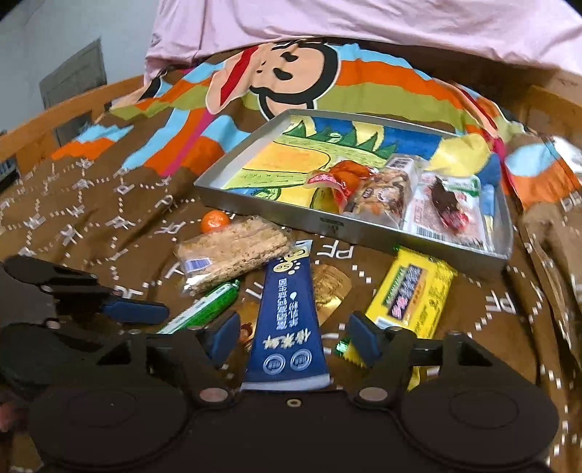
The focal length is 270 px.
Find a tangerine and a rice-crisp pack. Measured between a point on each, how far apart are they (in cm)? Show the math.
Tangerine: at (215, 221), depth ≈ 27.2 cm
Rice-crisp pack: at (232, 253), depth ≈ 22.2 cm
Difference across the image ≈ 4.5 cm
Depth difference = 27.2 - 22.2 = 5.0 cm
Distance = √(difference across the image² + depth difference²) = √(4.5² + 5.0²) = 6.7 cm
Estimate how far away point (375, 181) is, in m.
0.268
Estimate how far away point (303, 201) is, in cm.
30.9
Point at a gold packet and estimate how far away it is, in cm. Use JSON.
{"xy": [329, 287], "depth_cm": 20.7}
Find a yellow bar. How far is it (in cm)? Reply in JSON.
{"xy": [414, 294], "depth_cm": 17.8}
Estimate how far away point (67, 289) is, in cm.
13.2
